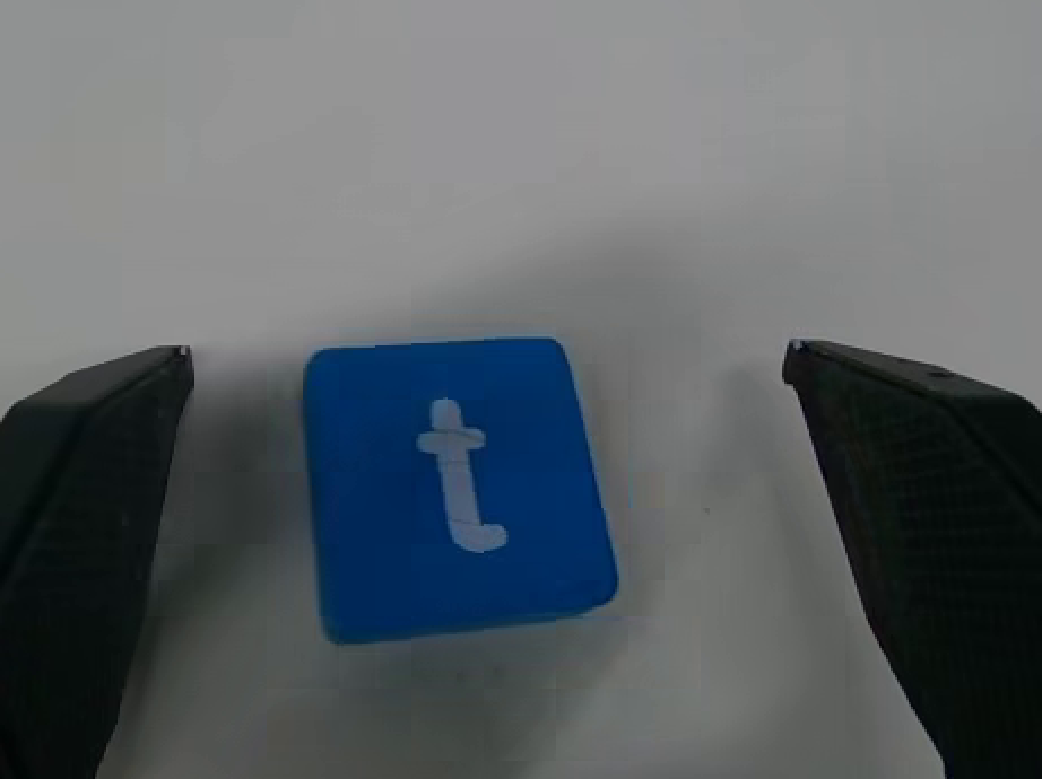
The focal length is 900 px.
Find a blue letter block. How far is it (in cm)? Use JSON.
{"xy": [462, 486], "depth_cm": 10.0}
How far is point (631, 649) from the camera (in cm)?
10.5
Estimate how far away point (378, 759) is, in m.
0.096
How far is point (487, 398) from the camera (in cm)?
10.6
